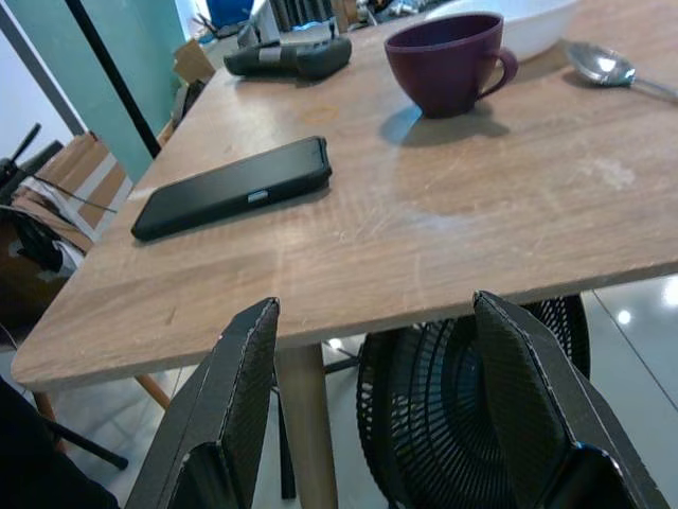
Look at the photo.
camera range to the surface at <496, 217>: 25.1 cm
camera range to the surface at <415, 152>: 33.5 cm
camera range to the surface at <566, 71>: 37.4 cm
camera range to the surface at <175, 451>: 6.3 cm
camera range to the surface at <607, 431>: 6.5 cm
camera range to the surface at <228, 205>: 32.9 cm
